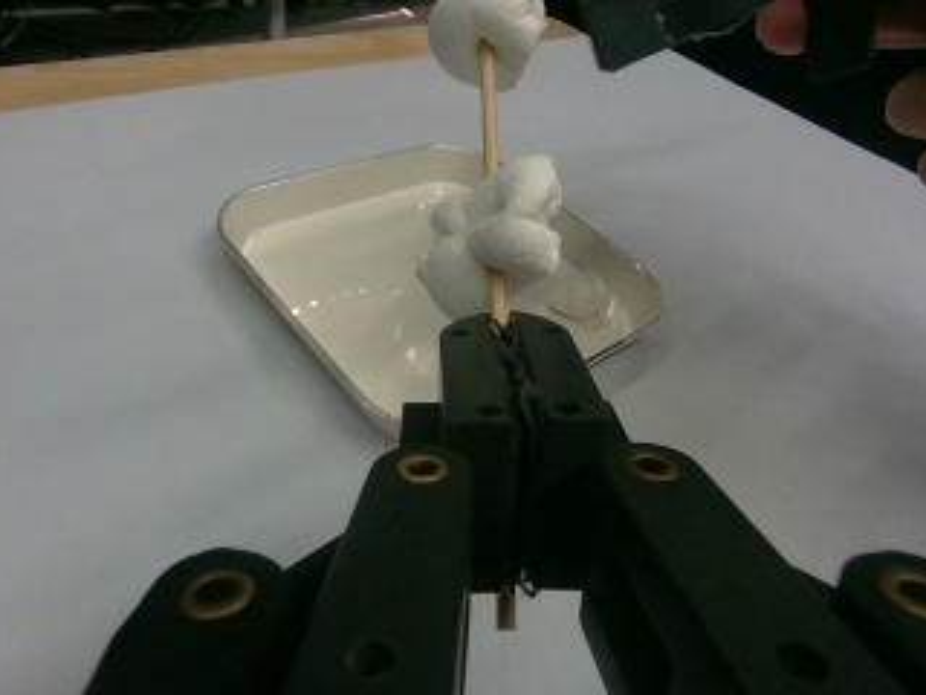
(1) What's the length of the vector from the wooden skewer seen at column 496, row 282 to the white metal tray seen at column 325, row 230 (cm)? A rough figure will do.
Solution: Best guess: 18 cm.
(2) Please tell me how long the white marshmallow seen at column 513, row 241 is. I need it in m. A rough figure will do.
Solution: Somewhere around 0.02 m.
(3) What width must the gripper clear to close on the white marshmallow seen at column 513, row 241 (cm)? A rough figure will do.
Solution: 1 cm
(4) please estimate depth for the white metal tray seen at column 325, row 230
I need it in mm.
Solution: The camera is 287 mm from the white metal tray seen at column 325, row 230.
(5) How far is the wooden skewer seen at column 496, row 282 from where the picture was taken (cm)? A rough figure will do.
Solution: The camera is 12 cm from the wooden skewer seen at column 496, row 282.
